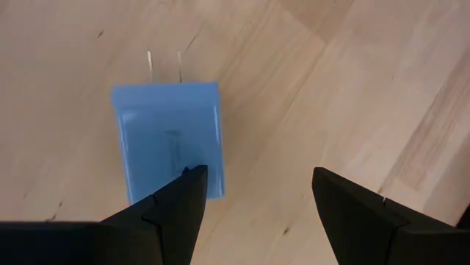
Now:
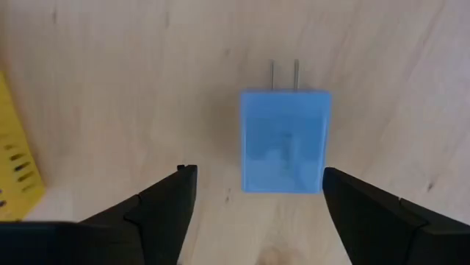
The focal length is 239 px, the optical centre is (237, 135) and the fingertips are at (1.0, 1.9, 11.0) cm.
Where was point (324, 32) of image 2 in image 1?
[216, 43]
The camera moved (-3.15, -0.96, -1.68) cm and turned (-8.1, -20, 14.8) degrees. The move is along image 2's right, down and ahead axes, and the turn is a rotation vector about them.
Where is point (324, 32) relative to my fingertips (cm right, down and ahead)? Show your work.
In image 1: (216, 43)
Lens distortion: small
Without the rotation = (216, 43) rotated by (8.1, 20, -14.8) degrees = (272, -2)
Parallax in x = 272 − 324 = -52 px
Pixels from centre = 272 − 237 = 35 px
Depth = (focal length × move right − pixels from centre × move ahead) / parallax = (239 × (-3.15) − 35 × (-1.68)) / (-52) = (-752.85 − (-58.8)) / (-52) = -694.05 / (-52) = 13.3 cm
Right of the camera = (x − centre x) × depth / focal length = (324 − 237) × 13.3 / 239 = 4.8 cm
Down from the camera = (y − centre y) × depth / focal length = (32 − 135) × 13.3 / 239 = -5.7 cm
From the fingertips = (right, down, depth) − fingertips = (4.8, -5.7, 13.3) − (1.0, 1.9, 11.0) = (3.8, -7.6, 2.3) cm
Between the fingers? no
